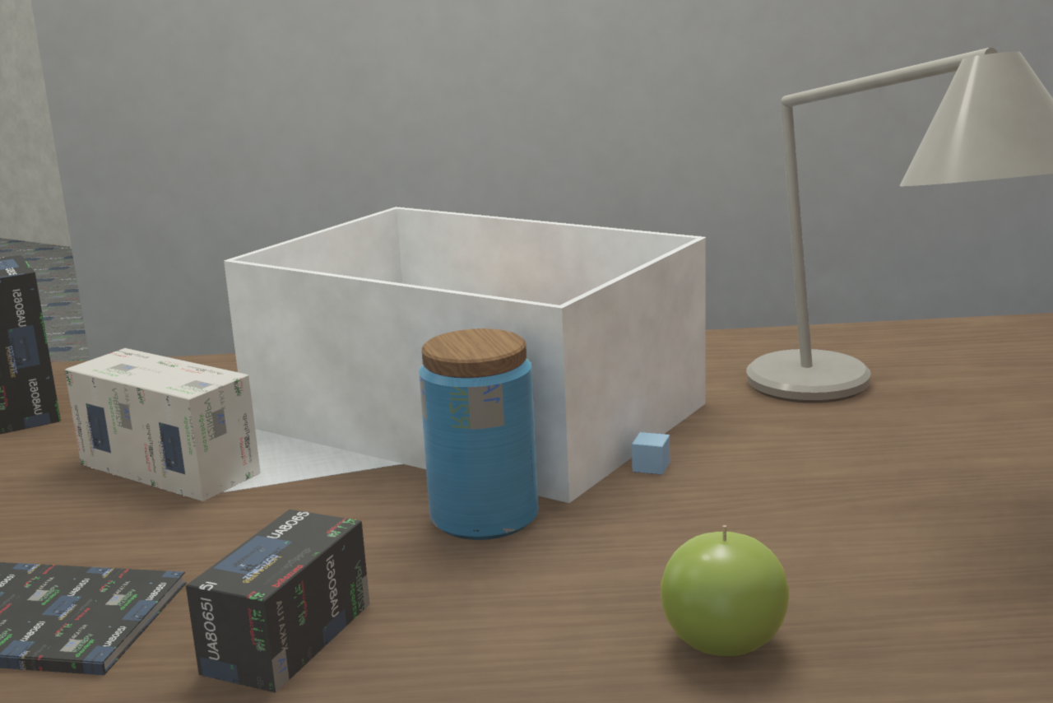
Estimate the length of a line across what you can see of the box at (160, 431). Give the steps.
Real size ≈ 11.5 cm
Opposite edges: (149, 485), (176, 359)
Size in pixels = √((176 - 149)² + (485 - 359)²) = 129 px
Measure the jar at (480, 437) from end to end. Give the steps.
Real size ≈ 16.6 cm
Opposite edges: (472, 329), (488, 539)
Size in pixels = √((488 - 472)² + (539 - 329)²) = 211 px
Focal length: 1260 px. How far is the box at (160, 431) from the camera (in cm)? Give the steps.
Distance from the camera = focal length · real size / size in pixels = 1260 · 11.5 / 129 = 112.3 cm
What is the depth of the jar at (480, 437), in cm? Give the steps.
Distance from the camera = focal length · real size / size in pixels = 1260 · 16.6 / 211 = 99.1 cm
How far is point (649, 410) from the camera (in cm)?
115.3
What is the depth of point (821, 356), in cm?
132.0
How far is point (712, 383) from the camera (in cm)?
131.2
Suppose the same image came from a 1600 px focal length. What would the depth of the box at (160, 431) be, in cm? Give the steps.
Distance from the camera = focal length · real size / size in pixels = 1600 · 11.5 / 129 = 142.6 cm
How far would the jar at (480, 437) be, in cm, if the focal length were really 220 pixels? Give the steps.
Distance from the camera = focal length · real size / size in pixels = 220 · 16.6 / 211 = 17.3 cm
